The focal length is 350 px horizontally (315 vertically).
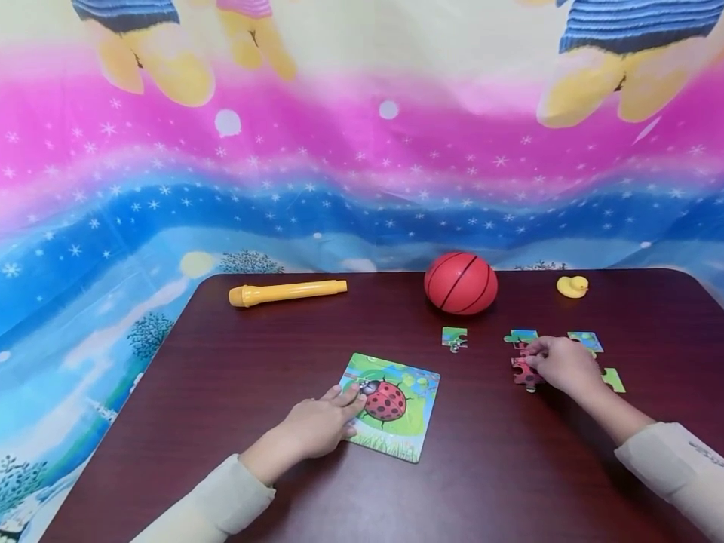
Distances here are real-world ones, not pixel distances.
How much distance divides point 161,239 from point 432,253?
52.0 centimetres

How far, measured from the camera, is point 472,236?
25.90 inches

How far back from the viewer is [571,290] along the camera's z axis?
66.3cm

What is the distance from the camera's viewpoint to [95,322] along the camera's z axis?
1.786 feet

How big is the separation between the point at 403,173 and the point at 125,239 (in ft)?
1.562

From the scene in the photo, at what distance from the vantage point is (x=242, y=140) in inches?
21.22

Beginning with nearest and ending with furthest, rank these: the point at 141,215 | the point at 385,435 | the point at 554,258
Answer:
the point at 385,435 → the point at 141,215 → the point at 554,258

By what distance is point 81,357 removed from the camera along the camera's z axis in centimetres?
52.1

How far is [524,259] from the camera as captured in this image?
0.729m

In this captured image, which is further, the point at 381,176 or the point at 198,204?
the point at 198,204

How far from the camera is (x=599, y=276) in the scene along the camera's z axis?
0.778 m

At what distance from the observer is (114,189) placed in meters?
0.570

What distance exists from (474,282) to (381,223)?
0.197 metres

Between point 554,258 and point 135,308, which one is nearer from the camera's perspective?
point 135,308

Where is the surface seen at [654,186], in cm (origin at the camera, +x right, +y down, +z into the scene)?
(48.6, -15.7, 59.6)

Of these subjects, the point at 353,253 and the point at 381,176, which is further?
the point at 353,253

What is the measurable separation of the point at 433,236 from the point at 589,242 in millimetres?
306

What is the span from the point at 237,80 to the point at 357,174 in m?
0.217

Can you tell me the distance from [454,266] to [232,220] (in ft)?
1.373

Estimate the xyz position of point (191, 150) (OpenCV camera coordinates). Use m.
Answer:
(-0.265, -0.211, 0.549)

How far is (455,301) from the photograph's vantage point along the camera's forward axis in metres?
0.589

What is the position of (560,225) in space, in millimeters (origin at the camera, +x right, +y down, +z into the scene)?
(363, -94, 655)

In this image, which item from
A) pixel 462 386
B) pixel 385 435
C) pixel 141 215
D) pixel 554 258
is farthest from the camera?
pixel 554 258
